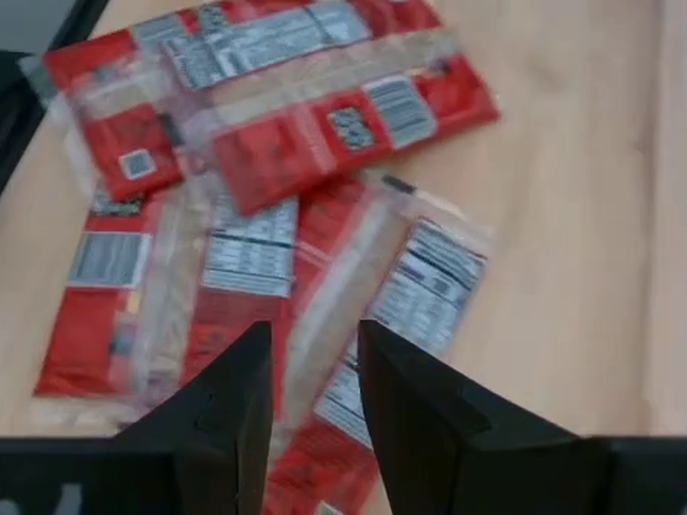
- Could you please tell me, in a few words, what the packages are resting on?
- A light wooden surface
- Measure the sideways offset of the point seen at 266,211 from the jaws.
- Left by 0.016 m
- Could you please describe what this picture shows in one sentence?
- Several red and clear plastic packages with white printed labels and barcodes lie in an overlapping pile on a light wooden surface, with black gripper fingers in the foreground.
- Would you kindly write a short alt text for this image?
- A black gripper reaches toward a pile of red plastic packages on a wooden surface.
